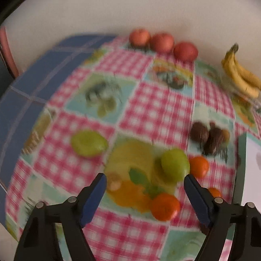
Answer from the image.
Q: Grasp planning: width of the green fruit at pixel (174, 165)?
A: Around 3.9 centimeters.
